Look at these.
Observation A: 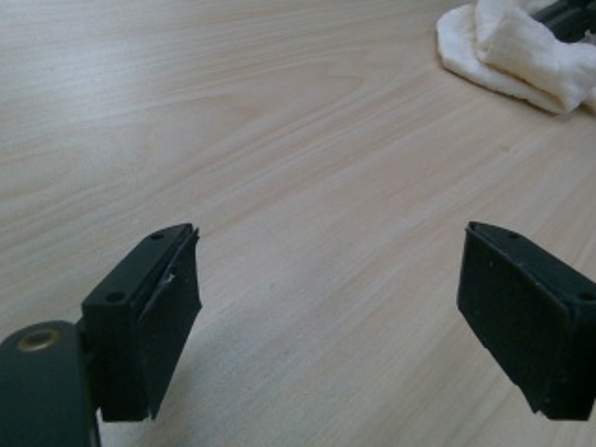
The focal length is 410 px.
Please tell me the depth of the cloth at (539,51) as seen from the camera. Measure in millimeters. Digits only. 265
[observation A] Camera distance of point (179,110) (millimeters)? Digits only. 192
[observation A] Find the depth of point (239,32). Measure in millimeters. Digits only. 248
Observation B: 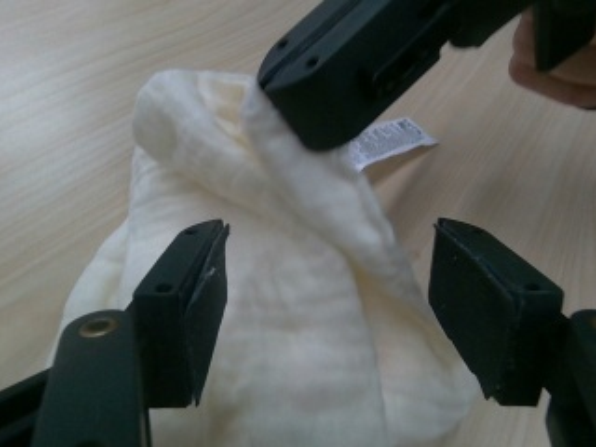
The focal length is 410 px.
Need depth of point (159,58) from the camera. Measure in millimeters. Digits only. 258
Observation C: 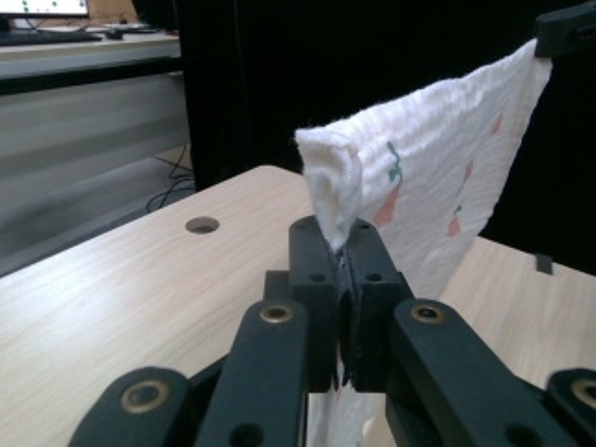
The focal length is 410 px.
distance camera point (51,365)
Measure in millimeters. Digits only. 367
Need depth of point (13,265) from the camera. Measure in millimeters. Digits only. 1476
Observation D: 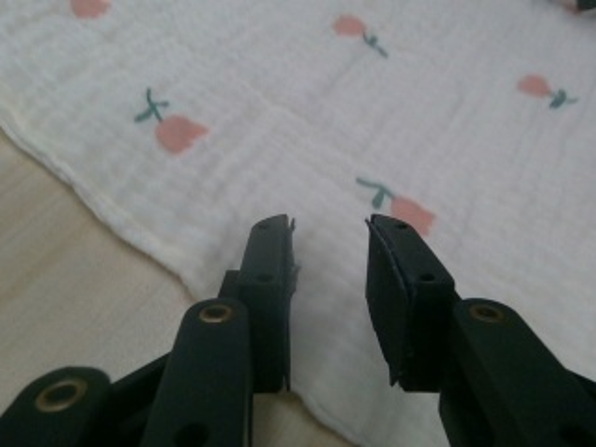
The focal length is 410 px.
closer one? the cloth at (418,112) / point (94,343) point (94,343)
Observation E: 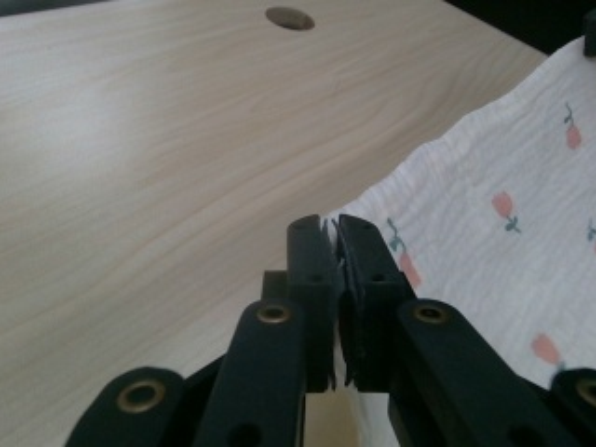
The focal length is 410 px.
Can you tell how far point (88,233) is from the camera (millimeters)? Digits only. 193
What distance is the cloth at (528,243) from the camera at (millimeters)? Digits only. 231
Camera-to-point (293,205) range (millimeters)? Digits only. 234
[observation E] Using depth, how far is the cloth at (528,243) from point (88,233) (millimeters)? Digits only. 235
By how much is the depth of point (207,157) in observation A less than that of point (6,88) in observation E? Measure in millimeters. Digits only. 66
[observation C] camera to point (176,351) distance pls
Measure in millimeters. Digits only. 394
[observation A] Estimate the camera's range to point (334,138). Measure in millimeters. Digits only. 208
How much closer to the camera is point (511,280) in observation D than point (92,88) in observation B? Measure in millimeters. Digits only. 96
